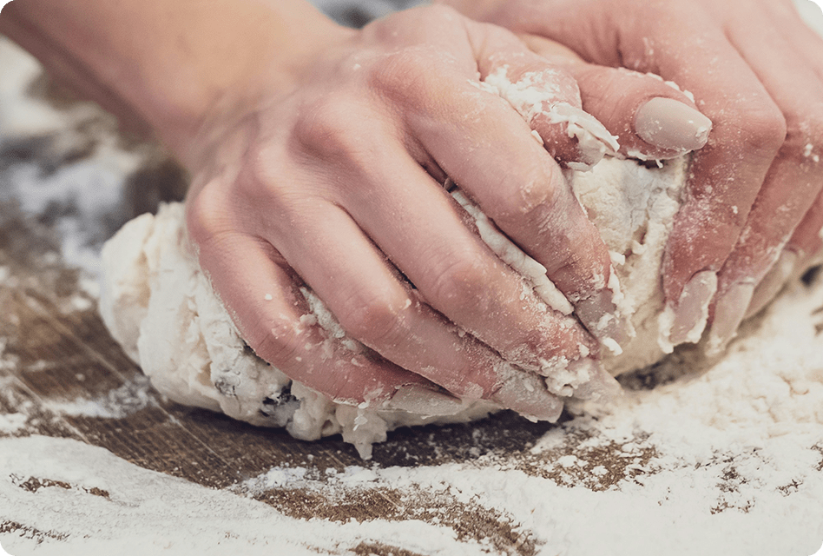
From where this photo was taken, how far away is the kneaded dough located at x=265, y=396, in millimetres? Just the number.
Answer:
330
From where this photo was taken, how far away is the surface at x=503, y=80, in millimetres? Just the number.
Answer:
307
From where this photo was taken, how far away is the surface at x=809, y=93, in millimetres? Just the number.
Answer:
318
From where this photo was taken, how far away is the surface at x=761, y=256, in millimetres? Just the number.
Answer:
327
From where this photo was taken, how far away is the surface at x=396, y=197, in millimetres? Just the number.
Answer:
291
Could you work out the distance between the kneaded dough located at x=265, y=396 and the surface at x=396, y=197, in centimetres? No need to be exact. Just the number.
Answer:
9
